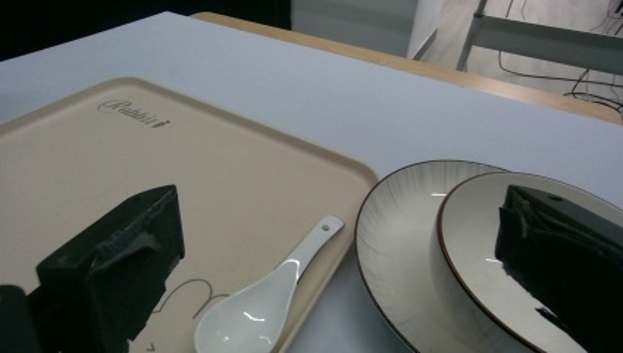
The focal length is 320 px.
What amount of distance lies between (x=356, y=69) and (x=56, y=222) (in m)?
0.40

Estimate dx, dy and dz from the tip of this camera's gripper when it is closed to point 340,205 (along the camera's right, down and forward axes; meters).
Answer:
(0.016, 0.018, 0.160)

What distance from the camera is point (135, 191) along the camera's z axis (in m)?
0.28

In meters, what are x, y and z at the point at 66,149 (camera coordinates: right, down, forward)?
(-0.247, -0.027, 0.321)

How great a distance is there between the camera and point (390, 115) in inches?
15.06

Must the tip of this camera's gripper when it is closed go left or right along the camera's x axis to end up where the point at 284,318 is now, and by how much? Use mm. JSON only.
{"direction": "left", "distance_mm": 25}

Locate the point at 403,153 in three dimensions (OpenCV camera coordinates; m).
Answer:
(0.095, -0.023, 0.329)

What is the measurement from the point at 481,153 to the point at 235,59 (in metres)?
0.37

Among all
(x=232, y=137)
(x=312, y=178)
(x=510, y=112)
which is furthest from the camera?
(x=510, y=112)

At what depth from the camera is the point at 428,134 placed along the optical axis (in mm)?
355

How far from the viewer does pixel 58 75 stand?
0.44m

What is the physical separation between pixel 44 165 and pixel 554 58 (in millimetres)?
1734

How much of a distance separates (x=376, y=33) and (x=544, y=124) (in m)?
1.43

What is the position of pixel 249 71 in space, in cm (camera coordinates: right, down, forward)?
(-8.9, -15.1, 46.1)

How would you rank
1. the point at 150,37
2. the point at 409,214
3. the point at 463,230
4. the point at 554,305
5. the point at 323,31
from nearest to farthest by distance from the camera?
the point at 554,305
the point at 463,230
the point at 409,214
the point at 150,37
the point at 323,31

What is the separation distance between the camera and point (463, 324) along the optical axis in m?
0.15

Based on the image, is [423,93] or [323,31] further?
[323,31]

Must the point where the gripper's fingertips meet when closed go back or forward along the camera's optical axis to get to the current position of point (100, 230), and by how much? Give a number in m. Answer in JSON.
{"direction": "back", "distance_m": 0.048}

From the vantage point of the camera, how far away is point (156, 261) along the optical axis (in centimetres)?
7.4

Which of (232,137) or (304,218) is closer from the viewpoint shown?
(304,218)

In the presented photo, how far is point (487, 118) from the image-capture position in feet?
1.25

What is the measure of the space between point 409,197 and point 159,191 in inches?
8.59

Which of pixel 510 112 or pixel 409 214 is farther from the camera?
pixel 510 112

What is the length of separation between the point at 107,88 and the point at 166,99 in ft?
0.28

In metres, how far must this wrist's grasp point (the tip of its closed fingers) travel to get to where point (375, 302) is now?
0.10

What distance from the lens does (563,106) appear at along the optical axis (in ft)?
1.46

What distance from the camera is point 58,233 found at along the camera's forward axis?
0.25 meters
